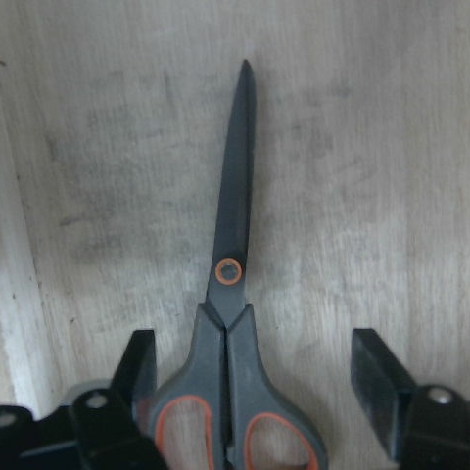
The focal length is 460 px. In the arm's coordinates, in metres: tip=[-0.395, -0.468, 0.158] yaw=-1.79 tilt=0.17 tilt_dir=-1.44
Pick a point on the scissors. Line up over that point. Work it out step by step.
Scissors: at (221, 377)
Going straight down, the gripper lands at: (241, 318)
Offset right in the image ≈ -0.008 m
Offset up in the image ≈ -0.025 m
Image right, in the arm's axes = (cos(yaw), sin(yaw)) = (cos(-1.79), sin(-1.79)) = (-0.217, -0.976)
Image up, in the arm's axes = (-sin(yaw), cos(yaw)) = (0.976, -0.217)
Move = offset right · image right + offset up · image up = -0.008 · (-0.217, -0.976) + (-0.025) · (0.976, -0.217) = (-0.023, 0.013) m
Goal = tip + move = (-0.395, -0.468) + (-0.023, 0.013) = (-0.418, -0.455) m
Distance to move = √((-0.023)² + 0.013²) = 0.026 m
Lined up already (within 0.02 m)? 0.026 ≥ 0.02, so no
